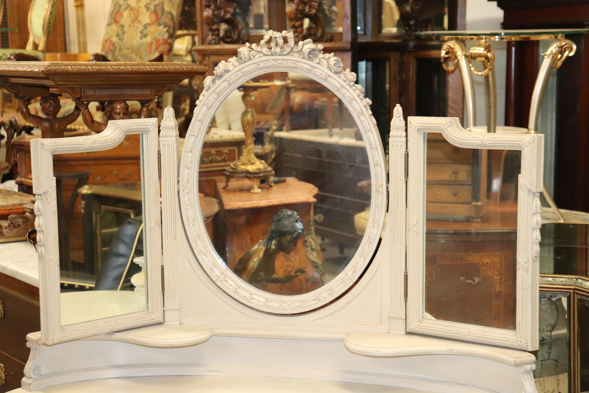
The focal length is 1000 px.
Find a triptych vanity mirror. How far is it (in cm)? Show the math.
Pixel: (296, 211)
Opposite edges: (38, 207), (536, 214)
Apparent size = √((536 - 38)² + (214 - 207)²) = 498 px
Physical size ≈ 114.0 cm
Distance = focal length · physical size / apparent size = 1000 · 114.0 / 498 = 228.9 cm
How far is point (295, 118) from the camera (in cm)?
232.9
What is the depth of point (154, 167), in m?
2.344
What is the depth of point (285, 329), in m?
2.325
